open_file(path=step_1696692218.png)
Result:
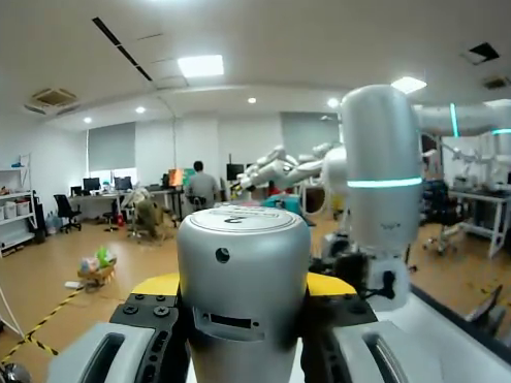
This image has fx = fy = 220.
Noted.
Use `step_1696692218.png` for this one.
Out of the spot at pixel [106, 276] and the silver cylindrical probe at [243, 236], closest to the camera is the silver cylindrical probe at [243, 236].
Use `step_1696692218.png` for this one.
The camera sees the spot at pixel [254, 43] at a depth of 7.2ft.
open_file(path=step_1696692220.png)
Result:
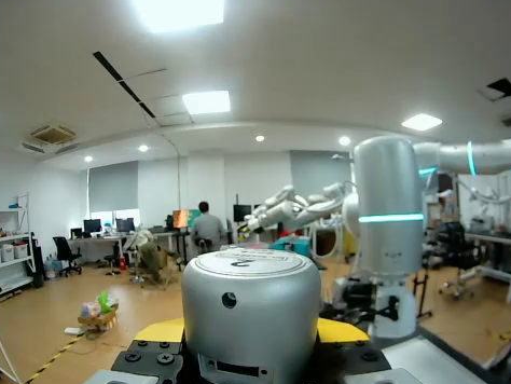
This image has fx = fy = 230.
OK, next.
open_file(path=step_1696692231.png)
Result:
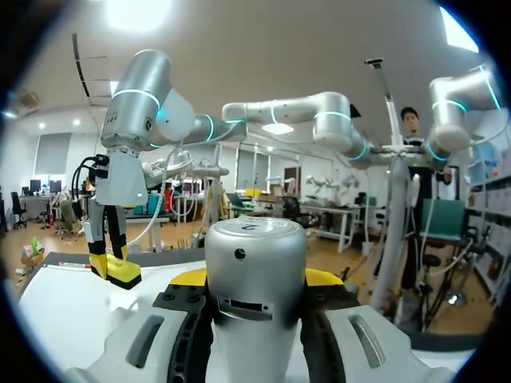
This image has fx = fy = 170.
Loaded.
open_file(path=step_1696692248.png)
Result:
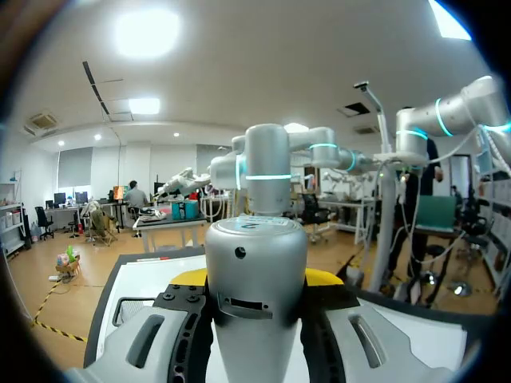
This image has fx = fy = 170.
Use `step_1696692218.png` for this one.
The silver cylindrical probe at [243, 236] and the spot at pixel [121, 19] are 7.8ft apart.
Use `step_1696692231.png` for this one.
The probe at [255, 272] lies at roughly 0.2ft from the camera.
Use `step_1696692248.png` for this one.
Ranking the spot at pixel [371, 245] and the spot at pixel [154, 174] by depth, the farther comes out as the spot at pixel [154, 174].
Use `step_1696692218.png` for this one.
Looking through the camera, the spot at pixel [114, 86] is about 8.9ft away.
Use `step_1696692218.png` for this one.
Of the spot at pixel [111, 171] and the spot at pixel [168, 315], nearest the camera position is the spot at pixel [168, 315].
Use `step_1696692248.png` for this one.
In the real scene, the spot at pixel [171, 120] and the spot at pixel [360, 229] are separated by 15.1ft, point to point.
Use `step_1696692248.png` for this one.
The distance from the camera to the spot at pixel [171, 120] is 10.6ft.
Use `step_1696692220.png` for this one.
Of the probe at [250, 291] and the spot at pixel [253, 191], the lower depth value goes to the probe at [250, 291].
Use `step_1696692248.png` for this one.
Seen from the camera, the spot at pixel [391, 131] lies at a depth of 10.6ft.
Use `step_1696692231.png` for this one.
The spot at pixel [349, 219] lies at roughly 9.8ft from the camera.
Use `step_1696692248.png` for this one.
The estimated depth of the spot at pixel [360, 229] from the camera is 9.0ft.
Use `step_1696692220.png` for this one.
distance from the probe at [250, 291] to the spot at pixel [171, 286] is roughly 12.1ft
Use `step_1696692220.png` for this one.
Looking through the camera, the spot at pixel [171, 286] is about 10.5ft away.
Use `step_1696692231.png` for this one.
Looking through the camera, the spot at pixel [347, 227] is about 9.8ft away.
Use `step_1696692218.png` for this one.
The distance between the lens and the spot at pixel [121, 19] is 4.2ft.
